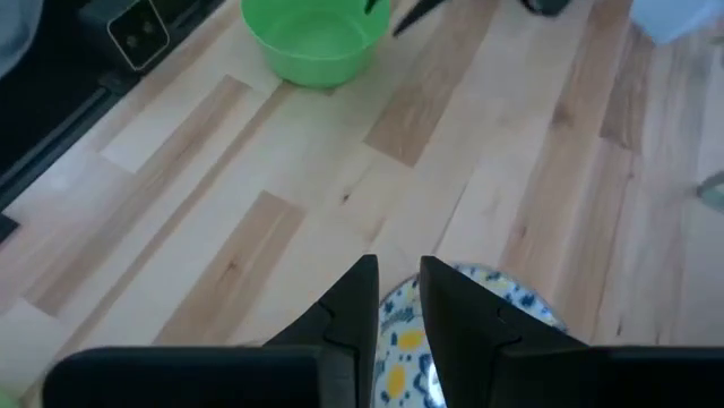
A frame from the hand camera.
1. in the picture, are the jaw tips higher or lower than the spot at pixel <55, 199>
Lower
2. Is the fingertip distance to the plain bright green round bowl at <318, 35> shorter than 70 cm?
Yes
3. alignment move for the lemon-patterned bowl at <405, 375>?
1.4 cm right, 11.5 cm down
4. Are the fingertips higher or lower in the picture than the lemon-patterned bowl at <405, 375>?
Higher
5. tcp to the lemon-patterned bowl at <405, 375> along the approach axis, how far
7.5 cm
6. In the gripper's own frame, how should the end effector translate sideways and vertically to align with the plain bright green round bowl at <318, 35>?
5.3 cm left, 8.5 cm up
